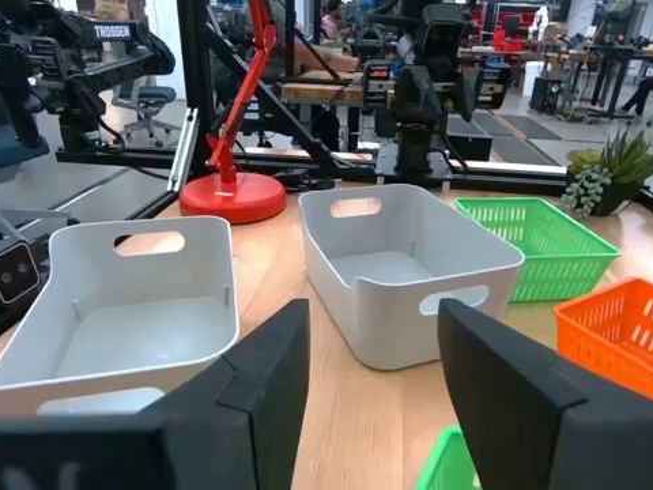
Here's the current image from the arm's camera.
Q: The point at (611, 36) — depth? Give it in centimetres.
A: 375.2 cm
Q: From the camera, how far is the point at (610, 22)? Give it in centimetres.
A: 372.5 cm
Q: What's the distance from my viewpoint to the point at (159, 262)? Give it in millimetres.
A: 409 mm
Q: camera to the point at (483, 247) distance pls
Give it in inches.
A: 15.4 in
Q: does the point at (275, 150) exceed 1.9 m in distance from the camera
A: no
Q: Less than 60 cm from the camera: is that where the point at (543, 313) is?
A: yes
